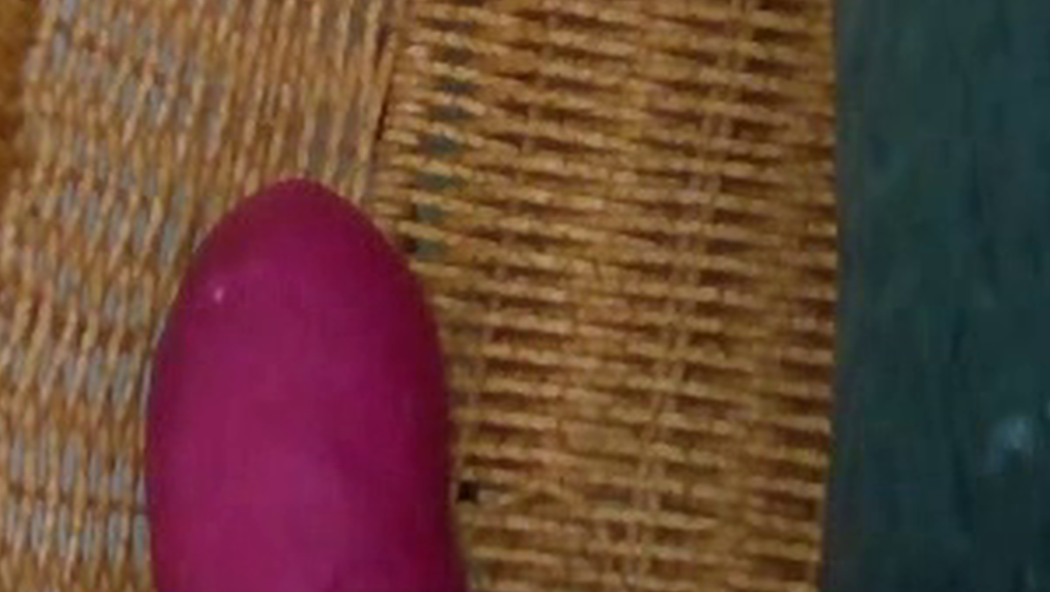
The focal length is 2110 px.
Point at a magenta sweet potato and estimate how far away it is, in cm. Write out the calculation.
Position in the image: (327, 551)
Endpoints: (155, 576), (453, 532)
Size in the image = sqrt((453 - 155)^2 + (576 - 532)^2) = 301 px
Actual size ≈ 4.5 cm
Distance from the camera = focal length * actual size / size in the image = 2110 * 4.5 / 301 = 31.5 cm
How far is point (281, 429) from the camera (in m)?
0.314
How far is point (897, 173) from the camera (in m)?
0.176
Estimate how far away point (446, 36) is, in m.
0.356
